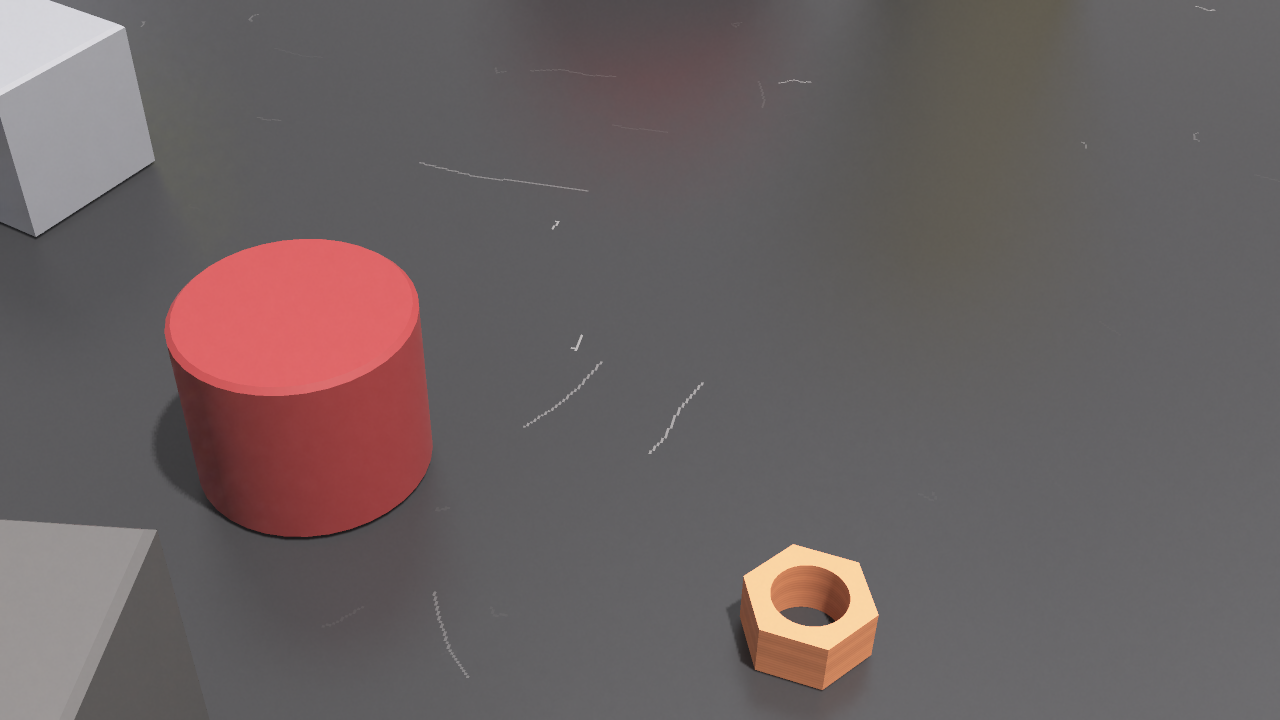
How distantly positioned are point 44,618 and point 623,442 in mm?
115

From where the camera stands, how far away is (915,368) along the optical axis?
247mm

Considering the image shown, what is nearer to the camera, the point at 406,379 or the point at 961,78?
the point at 406,379

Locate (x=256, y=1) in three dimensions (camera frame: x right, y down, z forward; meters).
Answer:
(-0.088, -0.082, 0.341)

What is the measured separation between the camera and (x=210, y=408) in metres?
0.20

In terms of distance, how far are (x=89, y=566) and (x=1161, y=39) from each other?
277mm

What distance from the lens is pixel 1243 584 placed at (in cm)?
21.2

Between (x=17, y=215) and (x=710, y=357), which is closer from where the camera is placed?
(x=710, y=357)

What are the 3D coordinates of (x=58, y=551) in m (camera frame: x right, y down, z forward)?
(-0.052, 0.017, 0.134)

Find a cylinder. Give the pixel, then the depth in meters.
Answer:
[302,385], 0.197 meters

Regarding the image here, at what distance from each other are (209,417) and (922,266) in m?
0.13

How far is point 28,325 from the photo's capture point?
0.823 feet

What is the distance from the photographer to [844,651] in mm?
194

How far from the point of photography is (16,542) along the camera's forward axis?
0.13m

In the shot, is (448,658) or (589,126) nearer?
(448,658)

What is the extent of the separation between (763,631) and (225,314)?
0.282ft

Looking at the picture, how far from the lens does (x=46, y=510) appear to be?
21.8 cm

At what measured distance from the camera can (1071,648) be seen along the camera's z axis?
0.20 meters
